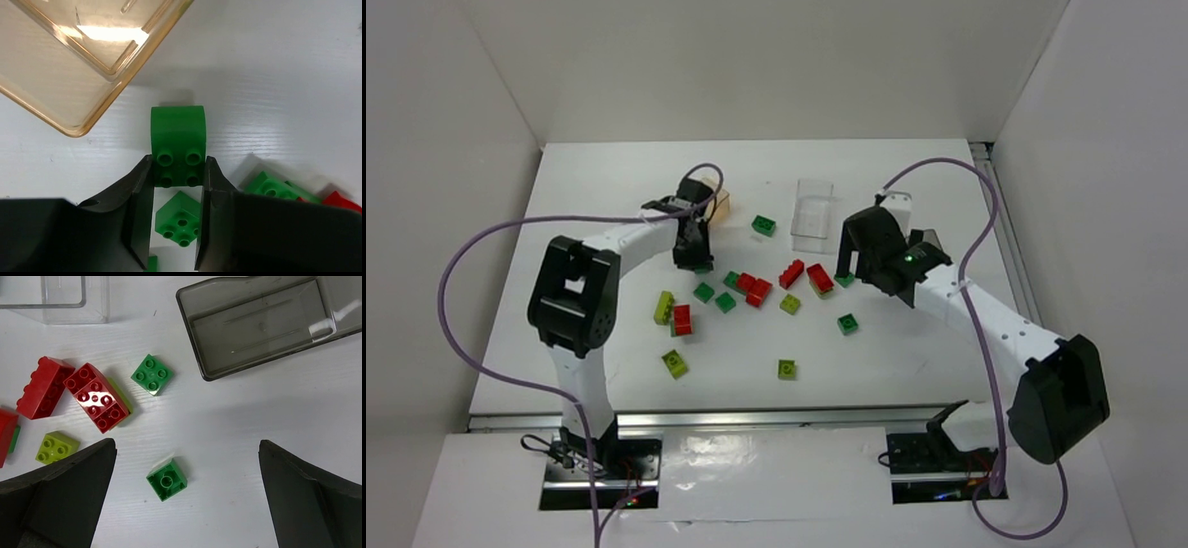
distance from camera to the upside-down green brick at (166, 480): 274 millimeters
depth at the smoky grey tray at (279, 316): 263 millimeters
sensor-to-yellow-green brick at (58, 447) distance: 270 millimeters
viewer distance to the surface at (56, 519): 92 millimeters
distance camera to the surface at (122, 326): 276 millimeters
depth reading for the surface at (255, 291): 261 millimeters
distance camera to the surface at (30, 339): 284 millimeters
